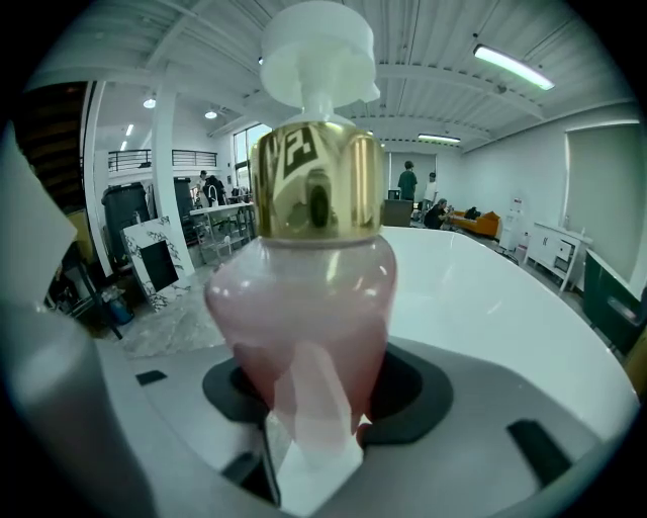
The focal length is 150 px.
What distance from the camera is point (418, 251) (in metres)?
1.006

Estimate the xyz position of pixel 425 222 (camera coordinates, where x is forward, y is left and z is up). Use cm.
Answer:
(360.0, -262.0, 99.2)

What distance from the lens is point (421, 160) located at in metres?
4.456

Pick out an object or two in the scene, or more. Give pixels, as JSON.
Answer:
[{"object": "bottle", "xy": [308, 305]}]

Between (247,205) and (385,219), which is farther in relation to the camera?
(247,205)

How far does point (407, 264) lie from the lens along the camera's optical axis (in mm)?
1038

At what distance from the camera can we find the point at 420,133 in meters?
3.321

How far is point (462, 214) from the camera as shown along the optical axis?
3.922 metres

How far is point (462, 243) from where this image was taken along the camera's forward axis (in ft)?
2.725

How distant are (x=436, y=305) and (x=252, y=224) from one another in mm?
2979

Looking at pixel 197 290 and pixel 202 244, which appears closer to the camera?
pixel 197 290

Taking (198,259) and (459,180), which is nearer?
(198,259)

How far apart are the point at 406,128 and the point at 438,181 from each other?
7.508ft

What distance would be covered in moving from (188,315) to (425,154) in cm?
720.1

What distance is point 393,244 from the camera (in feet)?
3.448

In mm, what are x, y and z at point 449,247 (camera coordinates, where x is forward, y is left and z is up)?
(920, -878, 85)

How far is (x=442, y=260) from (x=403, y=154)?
5667 millimetres

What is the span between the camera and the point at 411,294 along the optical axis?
1.004m
